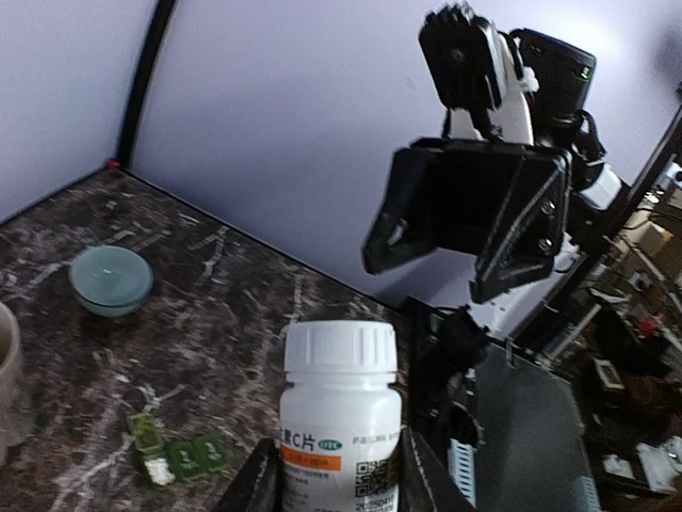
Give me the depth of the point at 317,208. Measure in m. 0.734
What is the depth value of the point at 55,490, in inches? 9.1
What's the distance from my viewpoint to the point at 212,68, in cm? 62.7
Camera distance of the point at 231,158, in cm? 71.2
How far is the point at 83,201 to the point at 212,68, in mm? 352
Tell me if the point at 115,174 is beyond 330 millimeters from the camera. yes
